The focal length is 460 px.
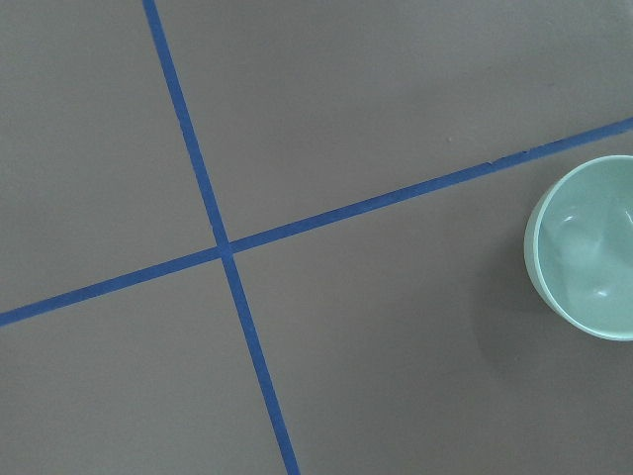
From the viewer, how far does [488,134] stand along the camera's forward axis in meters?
0.387

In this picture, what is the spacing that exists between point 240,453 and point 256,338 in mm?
93

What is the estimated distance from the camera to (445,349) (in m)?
0.381

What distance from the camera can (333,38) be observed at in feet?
1.261

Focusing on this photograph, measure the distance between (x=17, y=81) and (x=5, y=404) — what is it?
0.260 meters

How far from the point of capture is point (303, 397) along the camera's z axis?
375 mm

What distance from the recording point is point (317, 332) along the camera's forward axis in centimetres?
37.7

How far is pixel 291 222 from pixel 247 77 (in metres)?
0.125

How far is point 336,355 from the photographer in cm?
37.7

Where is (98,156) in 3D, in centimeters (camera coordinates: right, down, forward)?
(-17.8, -6.8, 37.4)

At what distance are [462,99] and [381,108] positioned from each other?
0.069 meters

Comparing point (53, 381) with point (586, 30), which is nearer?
point (53, 381)

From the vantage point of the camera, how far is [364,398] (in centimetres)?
37.7

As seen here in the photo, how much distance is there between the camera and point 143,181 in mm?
375

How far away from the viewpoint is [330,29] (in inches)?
15.14

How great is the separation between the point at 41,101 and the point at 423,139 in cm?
31.5

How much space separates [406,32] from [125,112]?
243mm

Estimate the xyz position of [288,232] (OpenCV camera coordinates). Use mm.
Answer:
(-24, -7, 378)

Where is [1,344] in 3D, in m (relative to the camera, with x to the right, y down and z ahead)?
(-0.252, 0.084, 0.366)
